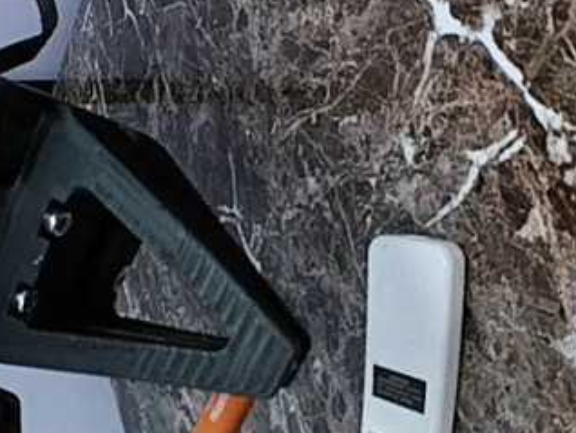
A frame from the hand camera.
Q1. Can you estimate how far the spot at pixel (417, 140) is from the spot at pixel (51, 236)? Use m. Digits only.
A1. 0.208

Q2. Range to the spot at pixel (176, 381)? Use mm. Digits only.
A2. 137

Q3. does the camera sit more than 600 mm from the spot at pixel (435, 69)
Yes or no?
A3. No

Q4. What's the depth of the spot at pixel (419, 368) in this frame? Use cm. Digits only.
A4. 28.4

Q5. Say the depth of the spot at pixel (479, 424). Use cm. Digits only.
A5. 27.6

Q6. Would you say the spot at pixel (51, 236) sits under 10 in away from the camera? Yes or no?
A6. Yes

